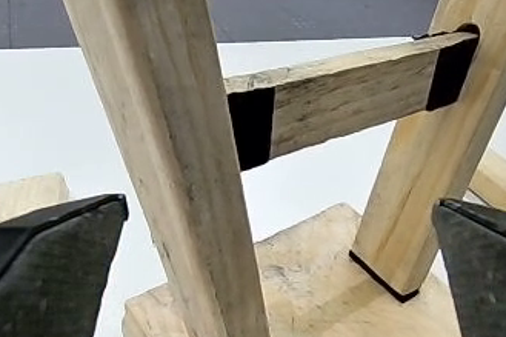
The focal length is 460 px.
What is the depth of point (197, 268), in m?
0.124
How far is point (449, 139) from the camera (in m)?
0.186
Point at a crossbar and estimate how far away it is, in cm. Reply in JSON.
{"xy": [345, 94], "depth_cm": 13.7}
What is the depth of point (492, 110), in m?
0.178
